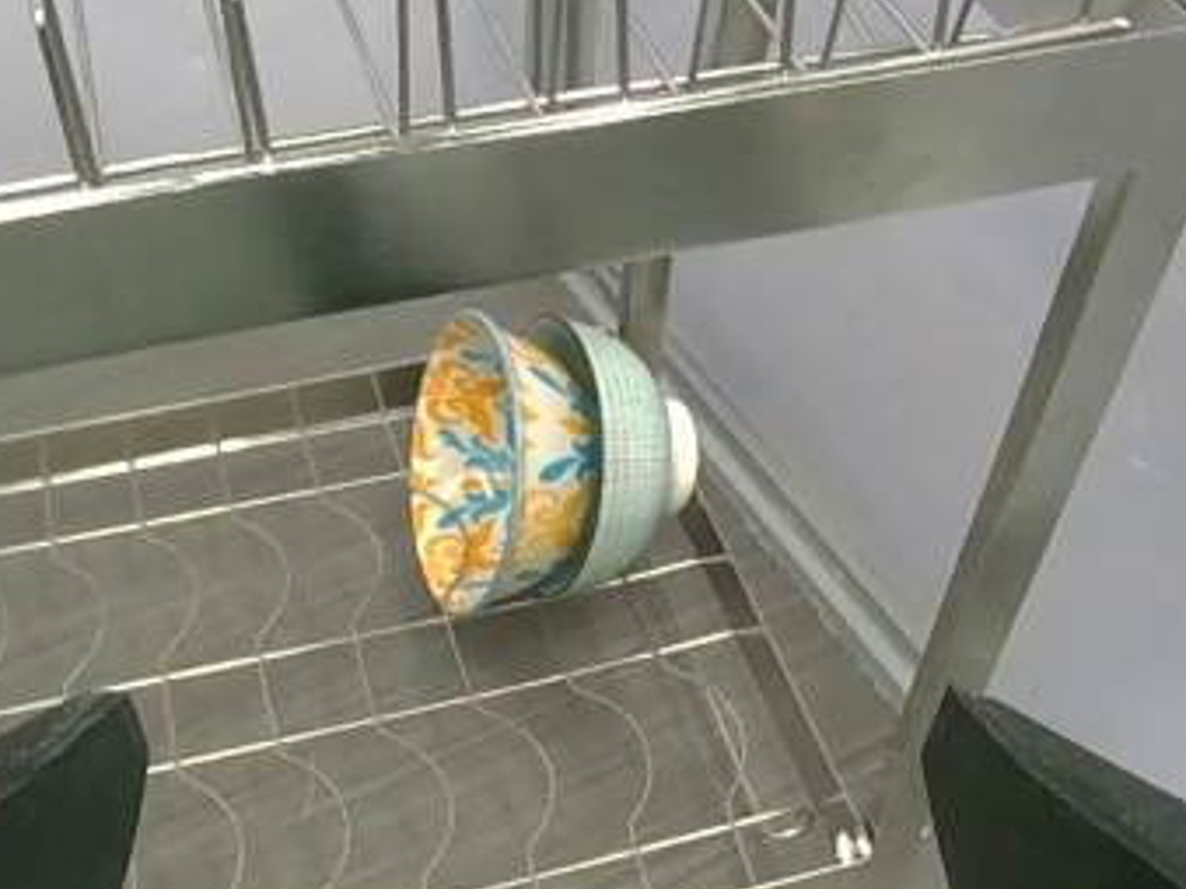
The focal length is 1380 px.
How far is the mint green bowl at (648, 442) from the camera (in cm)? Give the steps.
Real span ≈ 9.5 cm
Opposite edges: (609, 335), (619, 572)
Apparent span = √((619 − 609)² + (572 − 335)²) = 237 px
Distance from the camera = focal length × real span / apparent span = 1380 × 9.5 / 237 = 55.3 cm
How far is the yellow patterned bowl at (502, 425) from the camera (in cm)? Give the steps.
Real span ≈ 10.6 cm
Opposite edges: (503, 334), (503, 600)
Apparent span = 600 − 334 = 266 px
Distance from the camera = focal length × real span / apparent span = 1380 × 10.6 / 266 = 55.0 cm
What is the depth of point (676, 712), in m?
0.58
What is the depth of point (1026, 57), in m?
0.25
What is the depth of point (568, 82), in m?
0.78
